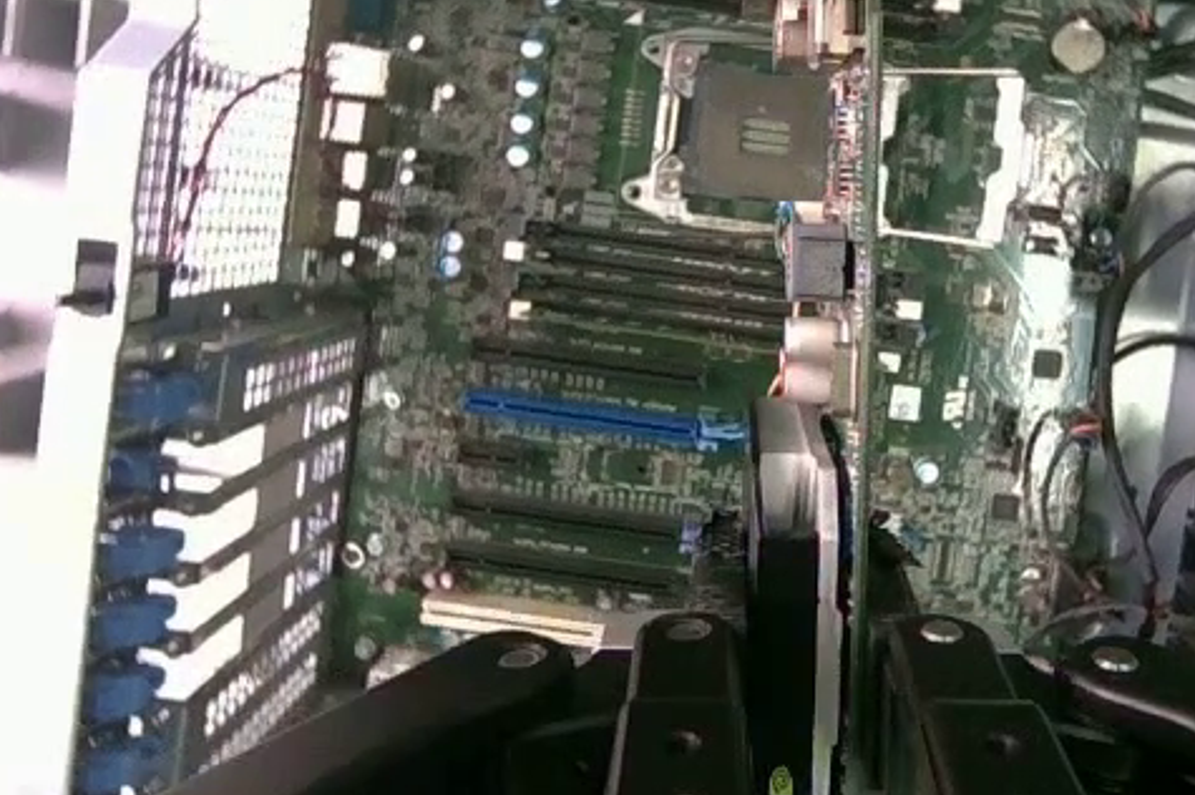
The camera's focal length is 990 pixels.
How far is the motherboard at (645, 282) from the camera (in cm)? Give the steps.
Actual span: about 29.4 cm
Edge pixels: (322, 249), (1088, 329)
Apparent span = sqrt((1088 - 322)^2 + (329 - 249)^2) = 770 px
Depth = focal length * actual span / apparent span = 990 * 29.4 / 770 = 37.8 cm
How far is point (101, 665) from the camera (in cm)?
26.7
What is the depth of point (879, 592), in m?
0.126
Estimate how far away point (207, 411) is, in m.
0.276
